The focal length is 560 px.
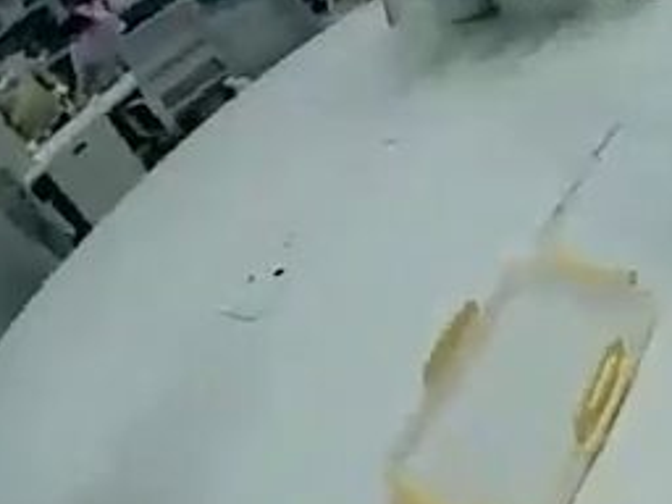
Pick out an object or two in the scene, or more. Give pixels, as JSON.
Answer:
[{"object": "clear plastic food container", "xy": [515, 408]}]

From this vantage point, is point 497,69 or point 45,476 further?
point 497,69

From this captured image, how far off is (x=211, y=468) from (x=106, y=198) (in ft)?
9.113

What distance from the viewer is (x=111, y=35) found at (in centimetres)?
417.8

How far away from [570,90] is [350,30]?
0.720m

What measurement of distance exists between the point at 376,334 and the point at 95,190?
2797 mm

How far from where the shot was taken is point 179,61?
281.3 centimetres

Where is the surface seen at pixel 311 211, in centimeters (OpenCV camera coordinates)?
(-2.6, -4.2, 57.4)

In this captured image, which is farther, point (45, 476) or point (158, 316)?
point (158, 316)

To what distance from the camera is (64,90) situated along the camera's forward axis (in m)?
4.133

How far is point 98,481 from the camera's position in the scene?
0.427m

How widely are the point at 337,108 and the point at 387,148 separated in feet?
0.666

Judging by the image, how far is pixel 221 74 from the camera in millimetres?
2930

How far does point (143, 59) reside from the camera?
2739mm

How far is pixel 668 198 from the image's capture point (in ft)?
1.167

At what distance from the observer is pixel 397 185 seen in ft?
1.747

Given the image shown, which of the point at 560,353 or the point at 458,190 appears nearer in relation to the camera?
the point at 560,353

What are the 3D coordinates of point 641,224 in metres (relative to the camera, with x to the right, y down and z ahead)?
(0.212, -0.029, 0.349)
